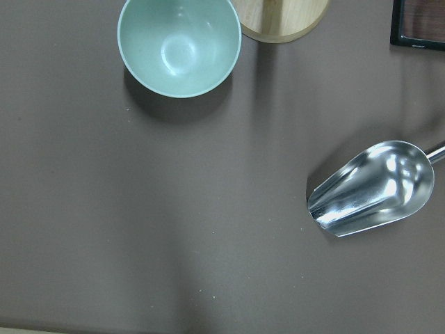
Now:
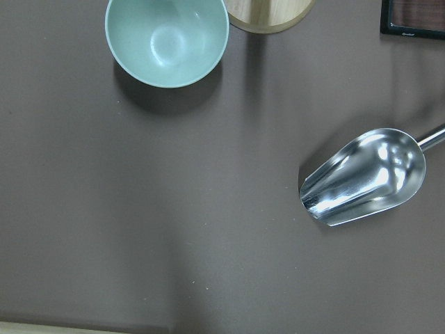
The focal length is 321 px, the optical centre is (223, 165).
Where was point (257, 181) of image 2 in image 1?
[265, 190]
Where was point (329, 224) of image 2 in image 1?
[337, 234]
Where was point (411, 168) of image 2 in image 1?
[419, 180]
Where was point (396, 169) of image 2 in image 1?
[404, 181]
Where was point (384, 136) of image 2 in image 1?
[393, 147]
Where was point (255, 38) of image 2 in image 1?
[266, 48]
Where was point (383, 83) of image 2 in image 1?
[392, 95]
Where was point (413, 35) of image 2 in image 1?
[423, 47]
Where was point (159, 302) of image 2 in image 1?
[166, 310]
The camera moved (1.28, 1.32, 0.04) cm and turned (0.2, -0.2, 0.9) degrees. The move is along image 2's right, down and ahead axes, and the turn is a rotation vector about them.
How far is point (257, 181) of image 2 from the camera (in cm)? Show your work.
Match in image 1: (265, 190)
Lens distortion: small
Without the rotation = (265, 190) rotated by (-0.2, 0.2, -0.9) degrees = (267, 190)
Shift in x = 267 - 257 = 10 px
Pixels from centre = 267 - 223 = 44 px
Depth = (focal length * move right - pixels from centre * move ahead) / shift = (321 * 1.28 - 44 * 0.04) / 10 = (410.88 - 1.76) / 10 = 409.12 / 10 = 40.9 cm
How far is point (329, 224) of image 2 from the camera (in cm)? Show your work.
Match in image 1: (337, 234)
Lens distortion: small
Without the rotation = (337, 234) rotated by (-0.2, 0.2, -0.9) degrees = (339, 233)
Shift in x = 339 - 329 = 10 px
Pixels from centre = 339 - 223 = 116 px
Depth = (focal length * move right - pixels from centre * move ahead) / shift = (321 * 1.28 - 116 * 0.04) / 10 = (410.88 - 4.64) / 10 = 406.24 / 10 = 40.6 cm
